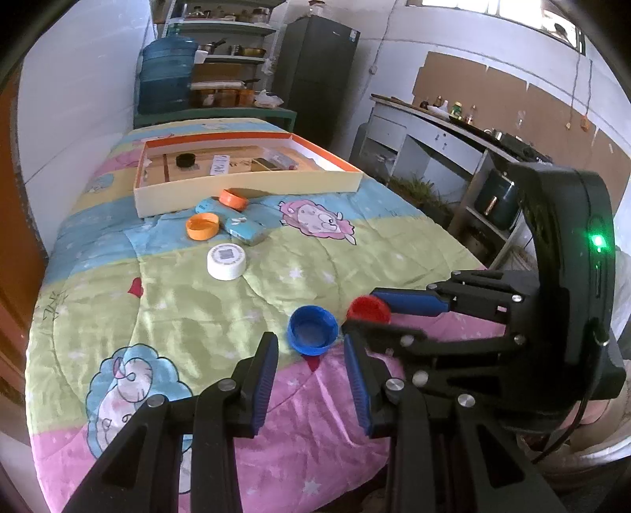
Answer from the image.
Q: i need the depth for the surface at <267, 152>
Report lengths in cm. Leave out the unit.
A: 34.8
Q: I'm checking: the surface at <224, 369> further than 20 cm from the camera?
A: nope
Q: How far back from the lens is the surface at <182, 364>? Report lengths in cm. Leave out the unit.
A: 11.5
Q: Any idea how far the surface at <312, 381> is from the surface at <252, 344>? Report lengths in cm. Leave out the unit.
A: 4.2
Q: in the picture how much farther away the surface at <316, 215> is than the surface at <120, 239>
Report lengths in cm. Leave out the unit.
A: 9.7
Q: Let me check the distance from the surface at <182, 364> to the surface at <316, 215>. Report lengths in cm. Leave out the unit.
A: 20.6
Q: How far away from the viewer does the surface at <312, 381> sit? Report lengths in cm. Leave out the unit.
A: 12.9
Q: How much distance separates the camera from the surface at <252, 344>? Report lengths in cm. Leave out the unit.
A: 13.8
